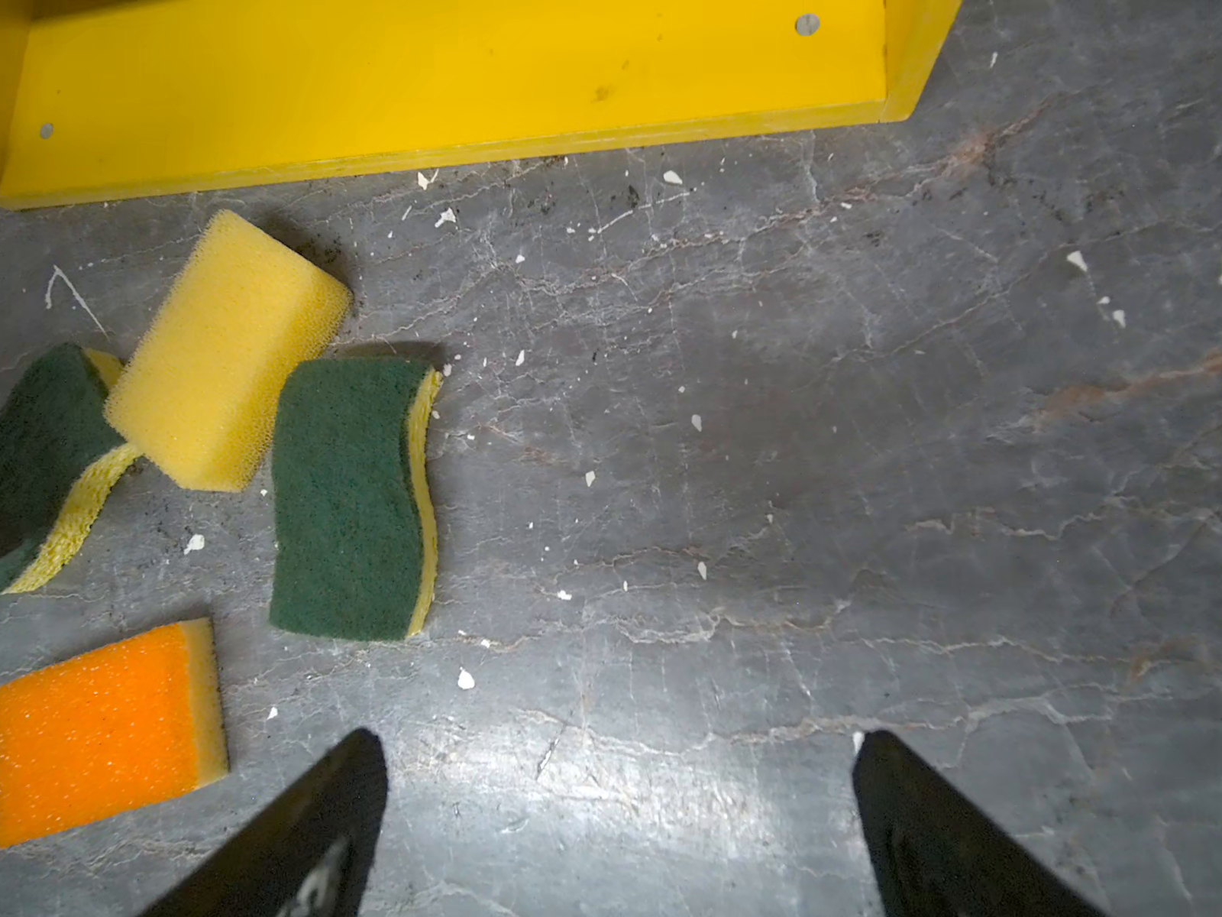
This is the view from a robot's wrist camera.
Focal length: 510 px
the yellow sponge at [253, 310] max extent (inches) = 4.3
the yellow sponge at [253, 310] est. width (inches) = 2.8
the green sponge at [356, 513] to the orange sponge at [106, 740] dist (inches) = 6.2
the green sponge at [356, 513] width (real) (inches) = 2.7
